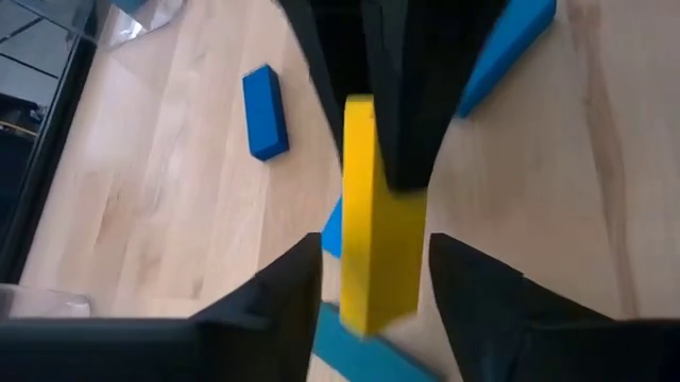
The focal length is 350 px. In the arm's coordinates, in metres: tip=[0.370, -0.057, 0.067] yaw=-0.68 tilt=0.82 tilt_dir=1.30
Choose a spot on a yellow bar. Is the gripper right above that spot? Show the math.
Yellow bar: at (384, 215)
Going straight down, the gripper lands at: (374, 254)
Offset right in the picture ≈ 0.005 m
Offset up in the picture ≈ 0.009 m
Picture right, in the arm's axes = (cos(yaw), sin(yaw)) = (cos(-0.68), sin(-0.68)) = (0.778, -0.629)
Picture up, in the arm's axes = (-sin(yaw), cos(yaw)) = (0.629, 0.778)
Move = offset right × picture right + offset up × picture up = 0.005 × (0.778, -0.629) + 0.009 × (0.629, 0.778) = (0.010, 0.004) m
Goal = tip + move = (0.370, -0.057) + (0.010, 0.004) = (0.380, -0.053) m
Length of the move = √(0.010² + 0.004²) = 0.011 m
Lined up (within 0.02 m)? 0.011 < 0.02, so yes
